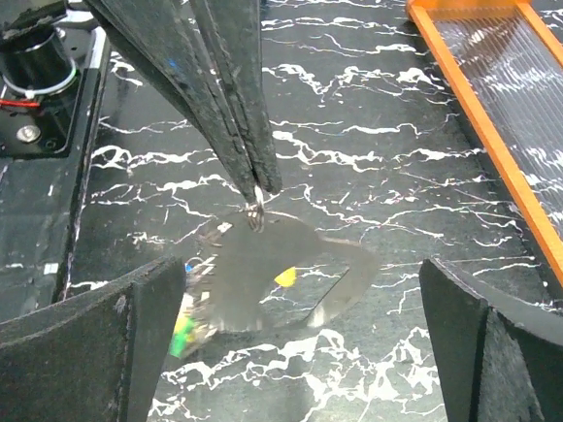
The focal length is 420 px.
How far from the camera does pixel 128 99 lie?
46.3cm

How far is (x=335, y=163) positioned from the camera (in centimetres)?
42.9

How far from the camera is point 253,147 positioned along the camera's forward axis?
125 millimetres

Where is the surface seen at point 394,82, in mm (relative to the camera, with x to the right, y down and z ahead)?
(137, -155, 499)

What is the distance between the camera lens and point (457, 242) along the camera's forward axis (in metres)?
0.39

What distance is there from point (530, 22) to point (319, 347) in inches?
20.85

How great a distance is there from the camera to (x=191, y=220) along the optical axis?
38.7 cm

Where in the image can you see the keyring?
(246, 268)

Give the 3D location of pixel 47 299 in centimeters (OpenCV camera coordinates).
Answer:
(-18.3, 6.9, 34.7)

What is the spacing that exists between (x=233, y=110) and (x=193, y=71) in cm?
1.5

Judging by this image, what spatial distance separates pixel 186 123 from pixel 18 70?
15.6 centimetres

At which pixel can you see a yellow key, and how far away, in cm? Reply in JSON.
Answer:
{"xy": [285, 277], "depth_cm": 36.1}

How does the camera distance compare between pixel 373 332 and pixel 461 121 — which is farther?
pixel 461 121

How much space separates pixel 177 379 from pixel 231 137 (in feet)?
0.82

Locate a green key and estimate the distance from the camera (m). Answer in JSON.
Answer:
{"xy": [185, 338], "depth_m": 0.331}

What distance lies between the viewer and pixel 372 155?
43.7cm

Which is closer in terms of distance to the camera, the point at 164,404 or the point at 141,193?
the point at 164,404

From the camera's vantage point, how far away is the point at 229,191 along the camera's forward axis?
40.5cm

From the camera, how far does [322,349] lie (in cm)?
32.9
